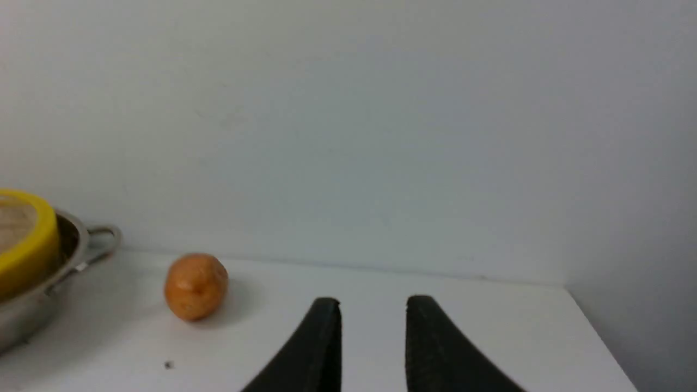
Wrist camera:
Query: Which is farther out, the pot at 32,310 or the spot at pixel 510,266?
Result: the spot at pixel 510,266
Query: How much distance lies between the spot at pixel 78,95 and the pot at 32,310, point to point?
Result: approx. 25.4 cm
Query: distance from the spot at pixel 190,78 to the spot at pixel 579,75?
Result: approx. 41.8 cm
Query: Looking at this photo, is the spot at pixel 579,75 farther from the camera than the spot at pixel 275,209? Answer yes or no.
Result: no
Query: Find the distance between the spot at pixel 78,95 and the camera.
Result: approx. 56.5 cm
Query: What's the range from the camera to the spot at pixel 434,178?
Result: approx. 58.1 cm
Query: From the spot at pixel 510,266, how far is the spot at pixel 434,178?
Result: approx. 15.8 cm
